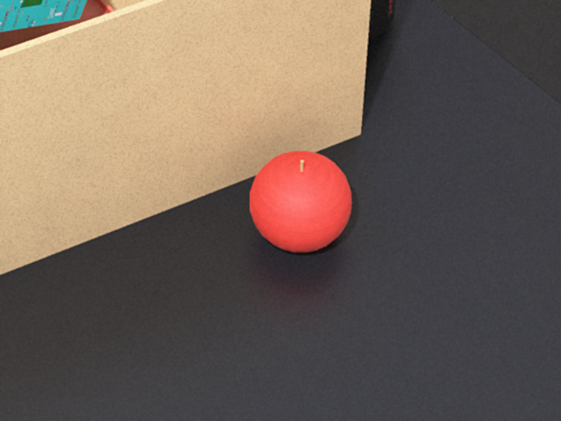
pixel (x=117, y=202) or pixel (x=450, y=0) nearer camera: Pixel (x=117, y=202)
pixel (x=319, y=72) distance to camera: 4.4 ft
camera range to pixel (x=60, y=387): 4.2 ft
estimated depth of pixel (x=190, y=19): 4.1 ft
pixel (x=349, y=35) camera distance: 4.4 ft
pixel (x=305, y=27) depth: 4.3 ft
